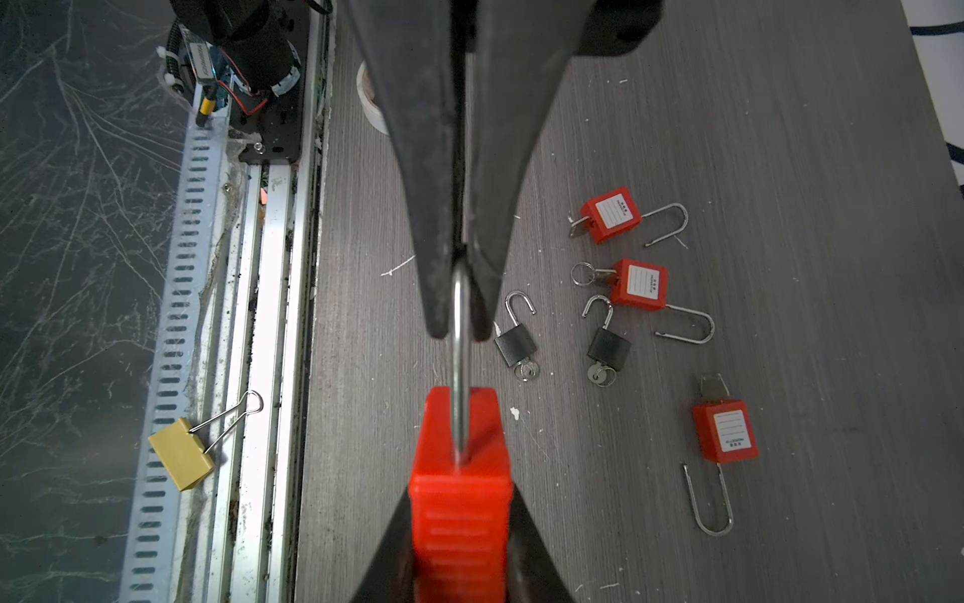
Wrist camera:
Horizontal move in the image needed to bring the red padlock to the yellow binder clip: left.
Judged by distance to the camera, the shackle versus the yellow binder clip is closer.
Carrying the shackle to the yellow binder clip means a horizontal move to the left in the frame.
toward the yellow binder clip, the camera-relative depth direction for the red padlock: farther
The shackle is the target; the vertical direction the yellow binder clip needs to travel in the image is up.
